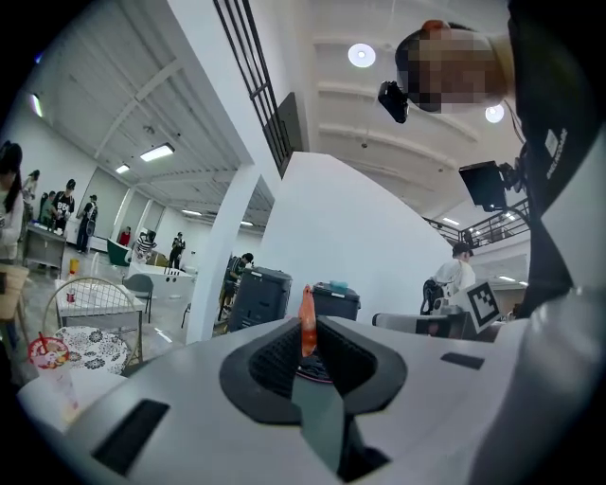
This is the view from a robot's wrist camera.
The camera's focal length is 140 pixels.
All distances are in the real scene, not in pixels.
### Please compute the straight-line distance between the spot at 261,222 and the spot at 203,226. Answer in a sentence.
In the real scene, the spot at 261,222 and the spot at 203,226 are separated by 300 centimetres, point to point.

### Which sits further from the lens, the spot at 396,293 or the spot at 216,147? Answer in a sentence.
Comparing the spot at 396,293 and the spot at 216,147, the more distant object is the spot at 396,293.

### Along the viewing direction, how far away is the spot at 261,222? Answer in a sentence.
The spot at 261,222 lies at roughly 439 centimetres from the camera.

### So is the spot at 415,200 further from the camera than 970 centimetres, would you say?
no

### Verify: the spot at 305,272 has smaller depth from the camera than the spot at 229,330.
no

